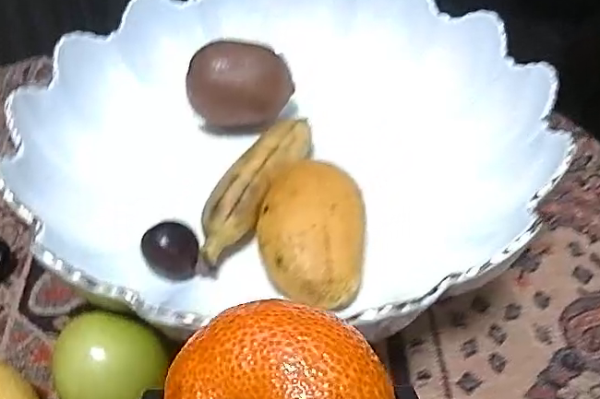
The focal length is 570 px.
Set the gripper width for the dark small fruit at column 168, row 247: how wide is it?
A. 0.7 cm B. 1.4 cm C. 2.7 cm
C.
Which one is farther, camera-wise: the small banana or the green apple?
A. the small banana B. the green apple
A.
